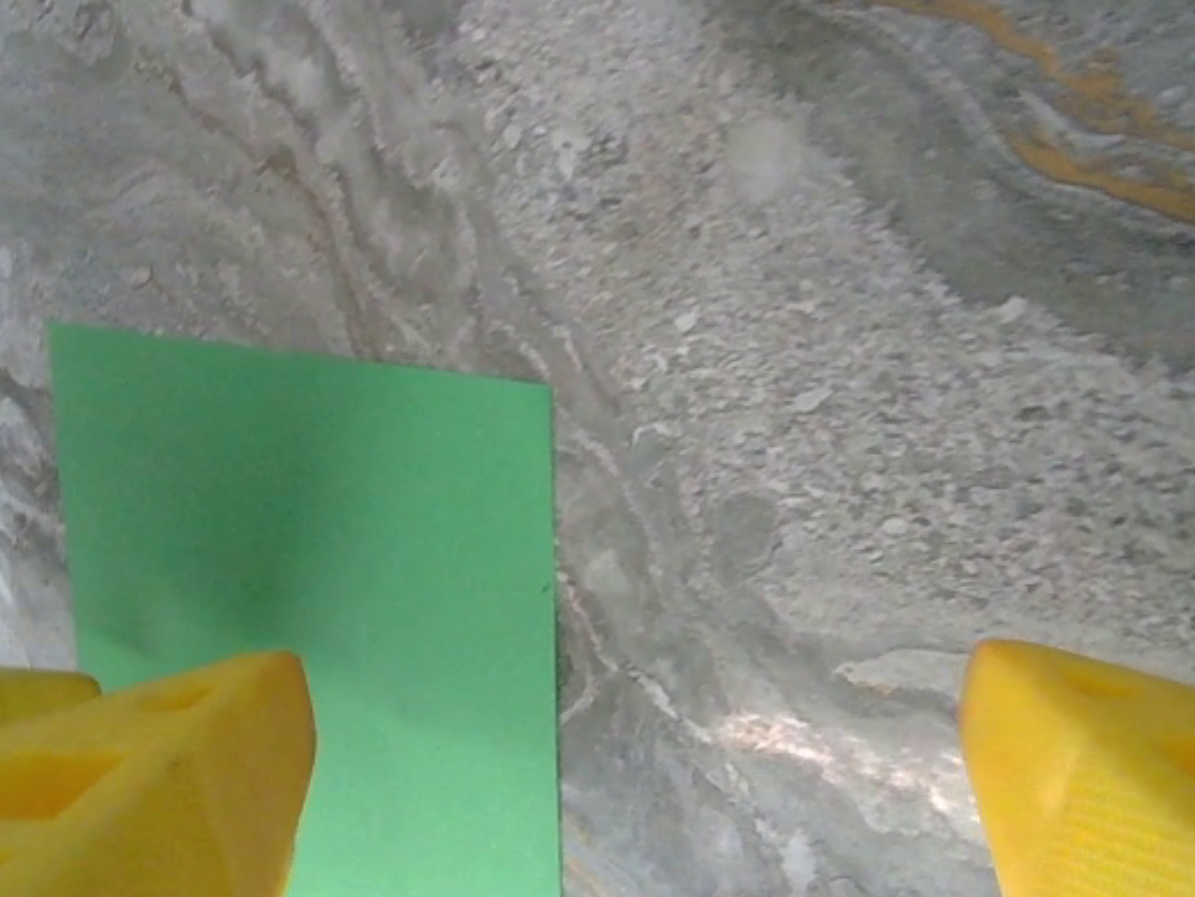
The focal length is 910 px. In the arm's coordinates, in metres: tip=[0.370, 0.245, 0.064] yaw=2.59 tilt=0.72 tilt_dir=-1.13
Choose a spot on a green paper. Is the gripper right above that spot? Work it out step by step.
Green paper: at (339, 511)
Where the gripper would land: (824, 574)
Gap right in the image ≈ -0.110 m
Gap up in the image ≈ -0.006 m (measured parallel to the ground, though from here the point appears above the landing spot)
Image right, in the arm's axes = (cos(yaw), sin(yaw)) = (cos(2.59), sin(2.59)) = (-0.852, 0.524)
Image up, in the arm's axes = (-sin(yaw), cos(yaw)) = (-0.524, -0.852)
Move = gap right × image right + gap up × image up = -0.110 × (-0.852, 0.524) + (-0.006) × (-0.524, -0.852) = (0.097, -0.053) m
Goal = tip + move = (0.370, 0.245) + (0.097, -0.053) = (0.467, 0.192) m
Distance to move = √(0.097² + (-0.053)²) = 0.111 m
Lined up (within 0.02 m)? 0.111 ≥ 0.02, so no
